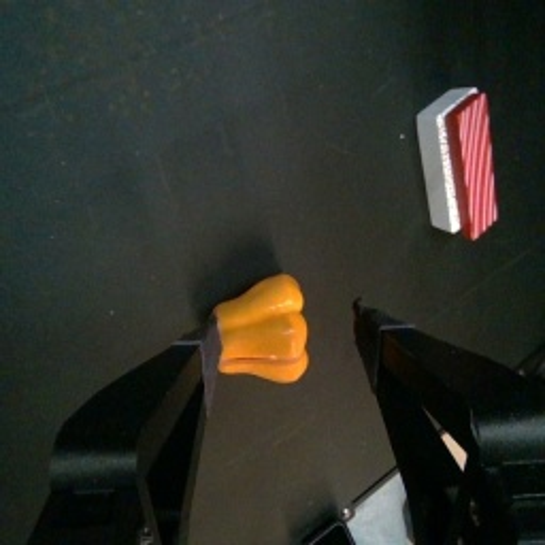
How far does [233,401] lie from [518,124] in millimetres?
283

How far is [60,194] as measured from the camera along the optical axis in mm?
174

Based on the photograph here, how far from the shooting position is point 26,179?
16.7 centimetres

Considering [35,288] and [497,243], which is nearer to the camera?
[35,288]

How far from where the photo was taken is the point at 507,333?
334mm

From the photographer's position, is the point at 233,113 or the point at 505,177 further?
the point at 505,177

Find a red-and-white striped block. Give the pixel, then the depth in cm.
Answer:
(454, 162), 23.0 cm

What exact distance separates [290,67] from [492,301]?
0.840 feet

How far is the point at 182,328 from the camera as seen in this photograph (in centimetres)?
21.4

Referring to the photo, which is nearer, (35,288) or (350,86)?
(35,288)

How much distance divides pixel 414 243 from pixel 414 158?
0.165 ft

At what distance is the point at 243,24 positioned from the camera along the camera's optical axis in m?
0.184

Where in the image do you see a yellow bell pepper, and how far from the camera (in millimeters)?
(260, 335), 193 millimeters

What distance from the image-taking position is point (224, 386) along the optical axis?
0.772ft

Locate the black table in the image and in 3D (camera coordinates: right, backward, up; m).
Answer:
[128,128], at (-0.077, -0.177, 0.059)

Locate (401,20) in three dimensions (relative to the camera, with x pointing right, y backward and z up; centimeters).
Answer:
(8.3, -21.5, 12.5)

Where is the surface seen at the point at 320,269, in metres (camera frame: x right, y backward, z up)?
(0.034, -0.239, 0.003)

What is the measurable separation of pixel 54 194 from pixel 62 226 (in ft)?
0.043

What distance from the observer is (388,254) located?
10.15 inches

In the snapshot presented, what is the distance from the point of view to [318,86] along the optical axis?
0.207 meters
